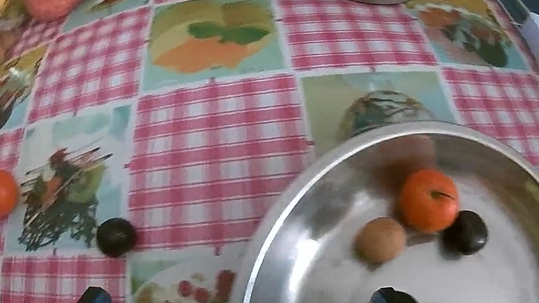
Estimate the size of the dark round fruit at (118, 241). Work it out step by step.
True size ≈ 2.3 cm
Edge pixels: (105, 220), (126, 253)
Apparent size = √((126 - 105)² + (253 - 220)²) = 39 px
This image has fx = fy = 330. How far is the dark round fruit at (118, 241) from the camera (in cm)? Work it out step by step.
Distance from the camera = focal length × true size / apparent size = 330 × 2.3 / 39 = 19.5 cm
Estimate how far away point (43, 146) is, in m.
0.244
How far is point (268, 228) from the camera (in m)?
0.159
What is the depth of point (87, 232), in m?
0.209
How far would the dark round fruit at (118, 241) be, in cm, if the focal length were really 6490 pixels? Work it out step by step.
Distance from the camera = focal length × true size / apparent size = 6490 × 2.3 / 39 = 382.7 cm
